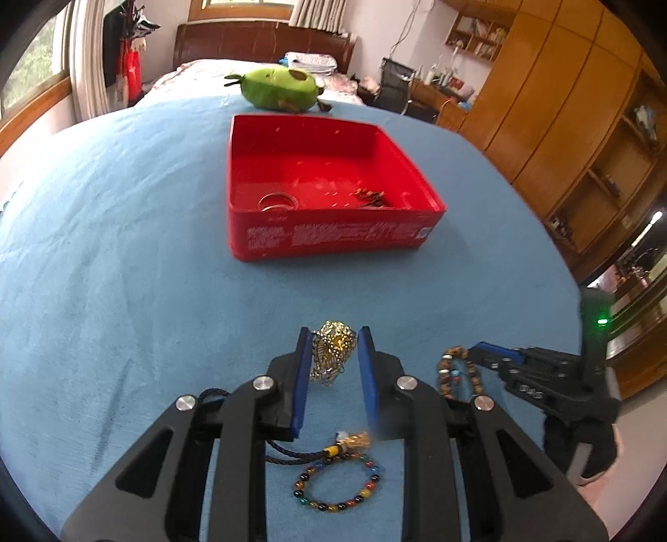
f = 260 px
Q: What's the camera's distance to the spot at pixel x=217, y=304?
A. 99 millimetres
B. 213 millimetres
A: B. 213 millimetres
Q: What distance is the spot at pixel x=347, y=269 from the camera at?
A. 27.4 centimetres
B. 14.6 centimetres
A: A. 27.4 centimetres
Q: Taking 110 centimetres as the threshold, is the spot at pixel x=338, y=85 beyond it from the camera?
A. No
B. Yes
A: B. Yes
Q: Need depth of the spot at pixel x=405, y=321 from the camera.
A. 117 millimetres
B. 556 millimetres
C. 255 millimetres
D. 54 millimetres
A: C. 255 millimetres
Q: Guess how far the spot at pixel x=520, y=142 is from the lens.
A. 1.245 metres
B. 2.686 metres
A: A. 1.245 metres
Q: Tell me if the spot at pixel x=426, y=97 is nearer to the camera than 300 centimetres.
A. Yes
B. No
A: A. Yes
